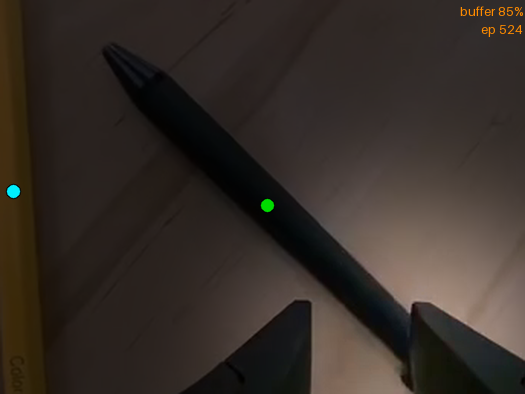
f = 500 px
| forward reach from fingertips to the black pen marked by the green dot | 1.2 centimeters |
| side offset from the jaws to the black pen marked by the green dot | left: 2.3 centimeters |
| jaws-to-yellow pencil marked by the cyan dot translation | left: 7.3 centimeters, then up: 3.1 centimeters, then forward: 0.0 centimeters |
